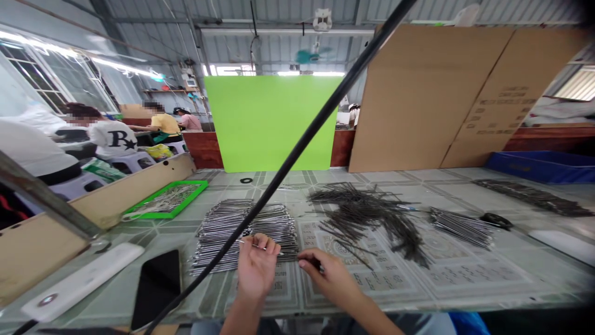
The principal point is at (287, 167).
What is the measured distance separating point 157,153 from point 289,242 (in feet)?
9.500

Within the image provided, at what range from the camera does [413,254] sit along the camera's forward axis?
0.362 m

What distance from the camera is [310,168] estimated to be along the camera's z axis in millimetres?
877

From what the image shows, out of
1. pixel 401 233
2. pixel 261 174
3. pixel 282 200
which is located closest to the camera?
pixel 401 233

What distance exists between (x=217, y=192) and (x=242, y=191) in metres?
0.113

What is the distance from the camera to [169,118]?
2417 millimetres

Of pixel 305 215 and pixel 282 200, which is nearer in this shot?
pixel 305 215

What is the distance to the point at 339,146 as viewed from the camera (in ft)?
2.784

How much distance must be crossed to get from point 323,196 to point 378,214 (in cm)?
19.8

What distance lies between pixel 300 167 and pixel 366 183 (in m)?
0.372

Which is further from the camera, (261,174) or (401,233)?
(261,174)

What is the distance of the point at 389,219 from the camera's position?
0.477 meters

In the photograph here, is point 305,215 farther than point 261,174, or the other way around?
point 261,174

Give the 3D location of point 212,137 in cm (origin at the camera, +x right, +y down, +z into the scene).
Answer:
(-38.8, -20.8, 75.3)

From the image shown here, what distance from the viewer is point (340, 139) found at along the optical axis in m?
0.828

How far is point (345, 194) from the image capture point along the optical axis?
592mm

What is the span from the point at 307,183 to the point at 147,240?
61.6 centimetres

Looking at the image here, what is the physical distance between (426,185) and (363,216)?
20.16 inches

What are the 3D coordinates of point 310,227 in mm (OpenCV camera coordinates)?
(71, 243, 447)

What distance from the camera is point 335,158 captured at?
2.917 feet

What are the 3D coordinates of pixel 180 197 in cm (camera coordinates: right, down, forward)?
(-43.1, 15.7, 58.8)

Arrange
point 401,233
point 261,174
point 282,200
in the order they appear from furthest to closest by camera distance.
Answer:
1. point 261,174
2. point 282,200
3. point 401,233

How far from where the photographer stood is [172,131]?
8.876ft
